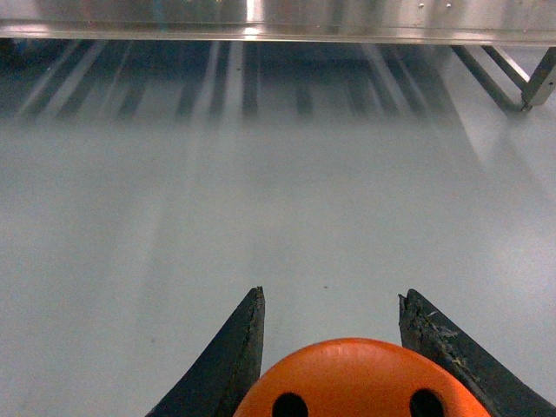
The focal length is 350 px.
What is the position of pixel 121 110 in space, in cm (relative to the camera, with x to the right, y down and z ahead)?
(-49.2, -32.3, 105.5)

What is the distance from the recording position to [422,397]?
0.060m

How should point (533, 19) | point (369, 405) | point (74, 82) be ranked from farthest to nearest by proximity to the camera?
point (74, 82), point (533, 19), point (369, 405)

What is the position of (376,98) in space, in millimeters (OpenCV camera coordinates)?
(327, -411, 1206)

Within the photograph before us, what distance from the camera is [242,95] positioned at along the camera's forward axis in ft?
3.800

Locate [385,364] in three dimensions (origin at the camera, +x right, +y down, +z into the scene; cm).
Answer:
(1.9, 2.7, 6.4)

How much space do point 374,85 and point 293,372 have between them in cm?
135.2

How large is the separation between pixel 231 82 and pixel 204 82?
93 mm

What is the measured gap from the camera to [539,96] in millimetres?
1073

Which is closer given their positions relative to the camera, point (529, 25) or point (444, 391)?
point (444, 391)

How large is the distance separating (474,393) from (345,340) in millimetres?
24

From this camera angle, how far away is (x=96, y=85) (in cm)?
114.5

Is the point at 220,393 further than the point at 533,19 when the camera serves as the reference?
No

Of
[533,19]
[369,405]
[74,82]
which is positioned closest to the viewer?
[369,405]

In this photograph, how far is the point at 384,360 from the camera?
0.065 metres

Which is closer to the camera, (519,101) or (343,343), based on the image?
(343,343)

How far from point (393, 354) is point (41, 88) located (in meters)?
1.381

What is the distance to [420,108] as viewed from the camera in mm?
1184

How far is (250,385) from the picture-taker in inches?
3.01

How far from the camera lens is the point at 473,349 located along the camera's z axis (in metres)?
0.072

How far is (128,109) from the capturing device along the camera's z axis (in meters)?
1.061

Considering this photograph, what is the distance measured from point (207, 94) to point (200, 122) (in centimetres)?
16.9
